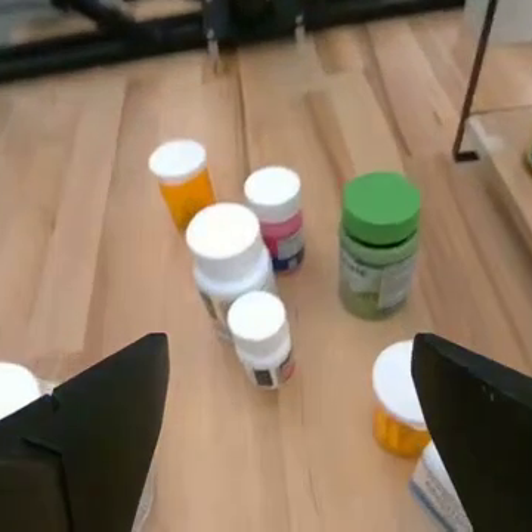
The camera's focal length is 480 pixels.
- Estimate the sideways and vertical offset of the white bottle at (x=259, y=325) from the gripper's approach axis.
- 0.7 cm to the left, 6.7 cm down
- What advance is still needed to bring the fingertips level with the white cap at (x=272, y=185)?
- 22.6 cm
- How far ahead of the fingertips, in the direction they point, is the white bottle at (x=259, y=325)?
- 14.3 cm
